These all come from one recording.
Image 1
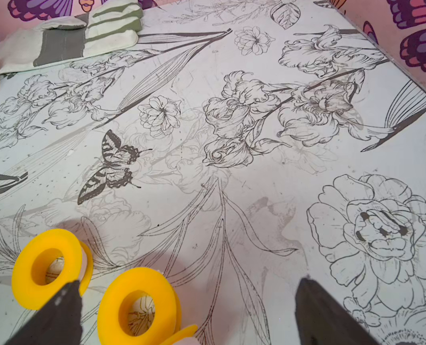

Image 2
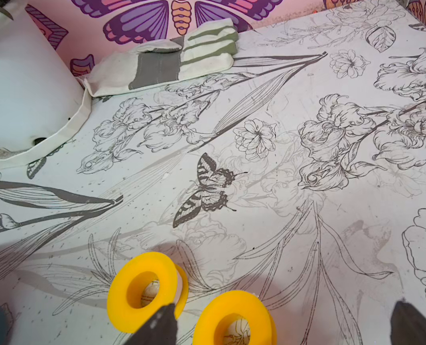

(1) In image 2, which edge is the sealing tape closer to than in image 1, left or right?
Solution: right
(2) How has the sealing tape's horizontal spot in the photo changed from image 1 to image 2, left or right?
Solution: right
